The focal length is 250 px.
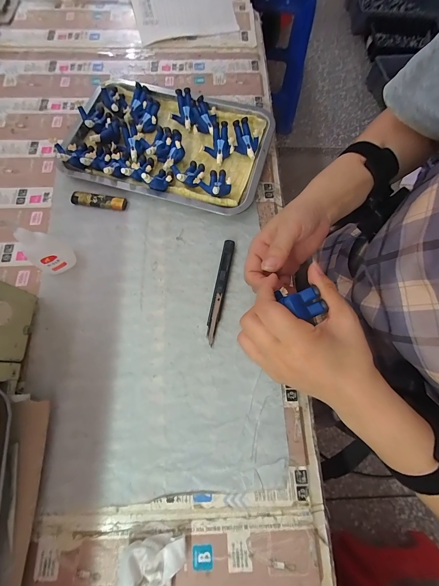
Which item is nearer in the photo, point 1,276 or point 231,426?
point 231,426

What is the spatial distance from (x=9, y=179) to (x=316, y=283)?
484 mm

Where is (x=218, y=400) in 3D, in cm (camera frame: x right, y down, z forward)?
(-0.1, 12.6, 29.5)

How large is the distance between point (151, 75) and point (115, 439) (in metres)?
0.59

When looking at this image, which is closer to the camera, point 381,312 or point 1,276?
point 381,312

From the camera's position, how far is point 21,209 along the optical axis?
375 mm

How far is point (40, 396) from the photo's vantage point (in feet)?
0.96

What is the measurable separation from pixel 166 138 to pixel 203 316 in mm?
287

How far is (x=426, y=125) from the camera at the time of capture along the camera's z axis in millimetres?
247

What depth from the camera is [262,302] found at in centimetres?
19.3

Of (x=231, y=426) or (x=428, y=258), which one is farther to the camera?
(x=231, y=426)

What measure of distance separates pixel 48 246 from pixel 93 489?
28.2cm

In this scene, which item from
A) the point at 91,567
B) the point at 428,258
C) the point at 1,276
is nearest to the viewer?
the point at 428,258

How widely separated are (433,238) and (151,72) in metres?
0.54

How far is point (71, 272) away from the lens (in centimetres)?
34.8

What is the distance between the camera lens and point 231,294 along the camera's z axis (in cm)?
33.6

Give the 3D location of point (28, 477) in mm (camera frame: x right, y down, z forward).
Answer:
(-200, 193, 261)

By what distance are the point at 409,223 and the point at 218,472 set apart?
30.7 cm

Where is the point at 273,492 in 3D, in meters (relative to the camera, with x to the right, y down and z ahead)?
(0.057, 0.212, 0.266)

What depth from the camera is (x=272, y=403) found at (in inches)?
11.59

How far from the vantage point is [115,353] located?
1.032ft

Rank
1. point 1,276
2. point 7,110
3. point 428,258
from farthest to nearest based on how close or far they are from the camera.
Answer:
point 7,110 → point 1,276 → point 428,258

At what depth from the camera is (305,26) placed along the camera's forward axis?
40.95 inches
